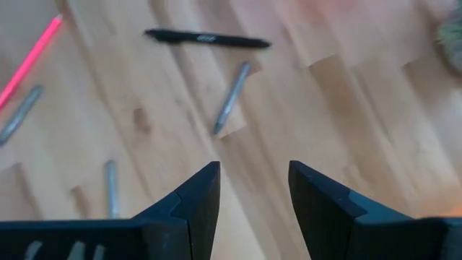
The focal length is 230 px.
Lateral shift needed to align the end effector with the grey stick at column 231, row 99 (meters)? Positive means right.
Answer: -0.016
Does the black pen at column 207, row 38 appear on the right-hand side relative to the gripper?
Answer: no
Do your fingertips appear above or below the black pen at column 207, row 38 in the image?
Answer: below
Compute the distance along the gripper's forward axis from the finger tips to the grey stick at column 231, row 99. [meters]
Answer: 0.162
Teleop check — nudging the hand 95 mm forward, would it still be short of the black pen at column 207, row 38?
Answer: yes
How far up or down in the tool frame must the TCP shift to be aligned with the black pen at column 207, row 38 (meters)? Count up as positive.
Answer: 0.060
